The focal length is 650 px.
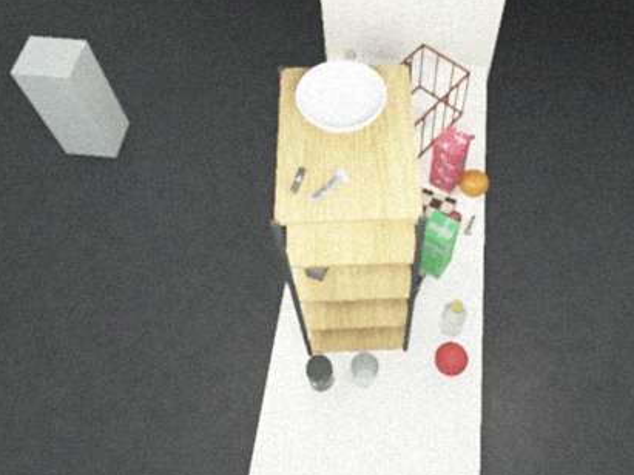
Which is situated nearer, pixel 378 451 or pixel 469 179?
pixel 378 451

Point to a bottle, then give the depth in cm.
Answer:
[454, 318], 151.2 cm

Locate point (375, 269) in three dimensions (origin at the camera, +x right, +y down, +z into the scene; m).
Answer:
(0.121, 0.065, 1.335)

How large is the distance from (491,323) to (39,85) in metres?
1.921

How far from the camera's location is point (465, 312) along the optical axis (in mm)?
1517

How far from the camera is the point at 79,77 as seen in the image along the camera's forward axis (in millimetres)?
2507

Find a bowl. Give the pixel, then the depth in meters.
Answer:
(341,96), 1.134 meters

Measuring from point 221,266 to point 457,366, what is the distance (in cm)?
132.3

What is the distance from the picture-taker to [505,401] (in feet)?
7.455

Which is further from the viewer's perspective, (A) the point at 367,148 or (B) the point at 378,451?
(B) the point at 378,451

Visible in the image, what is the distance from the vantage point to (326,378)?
1.489 metres

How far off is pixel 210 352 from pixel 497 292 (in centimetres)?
109.8

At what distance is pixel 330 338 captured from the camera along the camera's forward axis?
1.616 meters

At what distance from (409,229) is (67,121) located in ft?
6.445

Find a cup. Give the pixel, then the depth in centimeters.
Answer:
(364, 369), 157.9 centimeters

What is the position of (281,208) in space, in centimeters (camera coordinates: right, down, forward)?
(-5.6, -4.6, 104.0)

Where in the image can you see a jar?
(320, 372)

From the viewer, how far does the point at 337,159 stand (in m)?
1.077

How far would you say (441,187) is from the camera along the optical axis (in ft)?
5.838

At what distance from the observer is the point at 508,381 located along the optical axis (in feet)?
7.555

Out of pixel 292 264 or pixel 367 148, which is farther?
pixel 292 264
